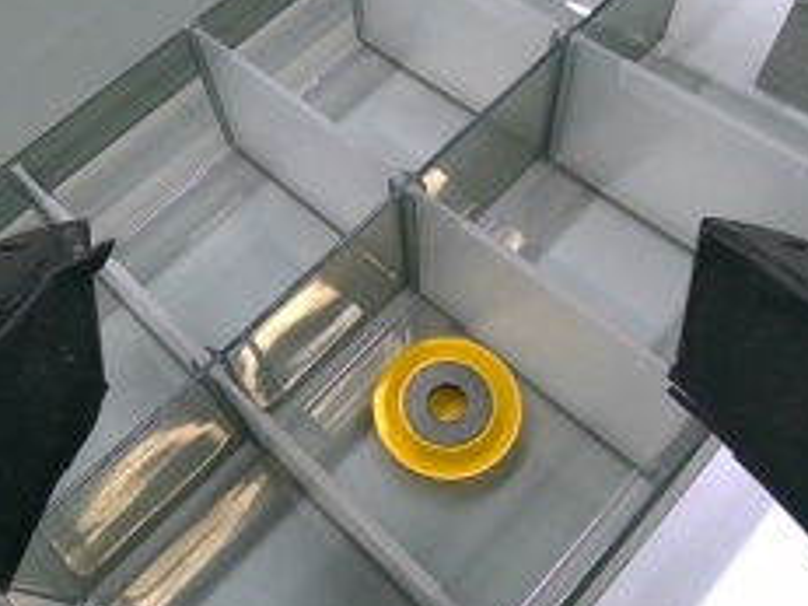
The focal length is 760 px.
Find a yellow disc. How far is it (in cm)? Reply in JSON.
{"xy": [445, 404], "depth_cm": 15.7}
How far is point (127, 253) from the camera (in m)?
0.186
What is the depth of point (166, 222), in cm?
19.0
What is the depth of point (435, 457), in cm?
14.9
